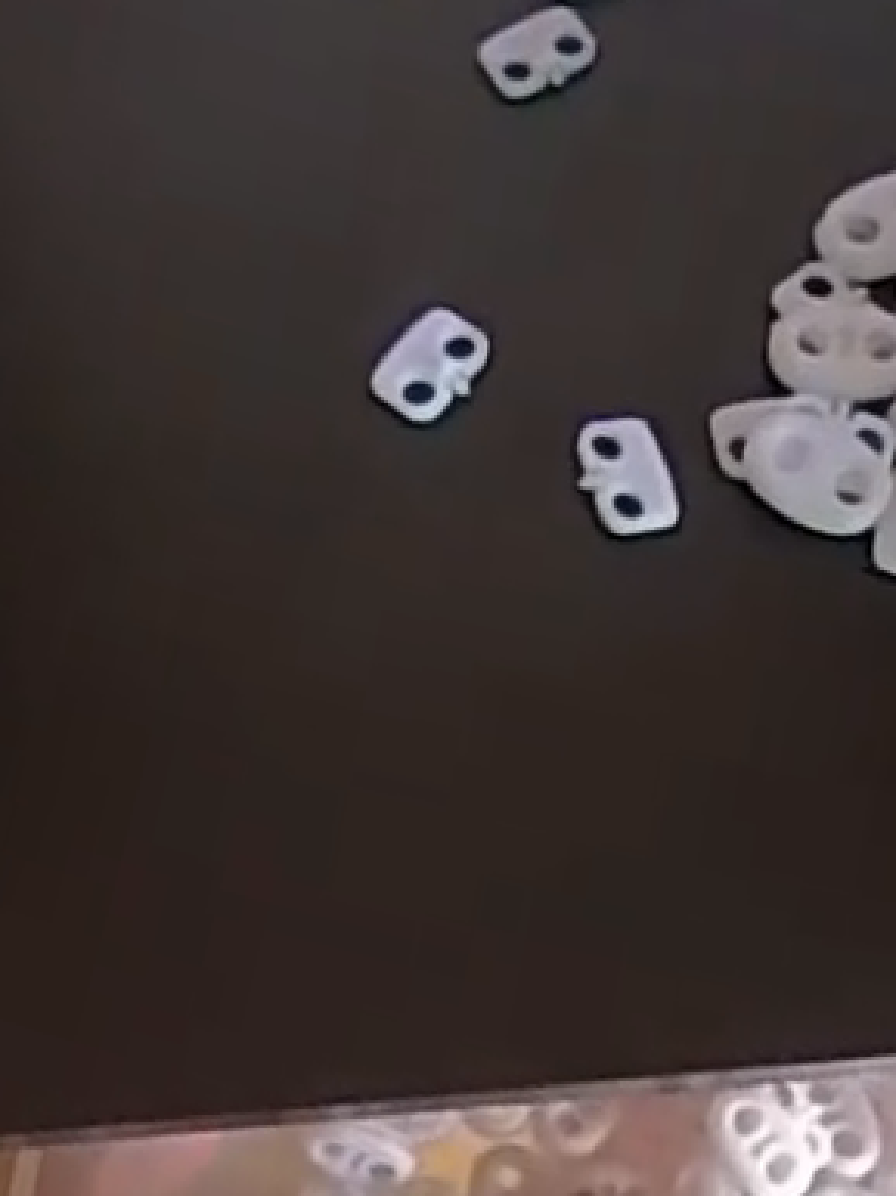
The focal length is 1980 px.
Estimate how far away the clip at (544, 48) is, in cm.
32.9
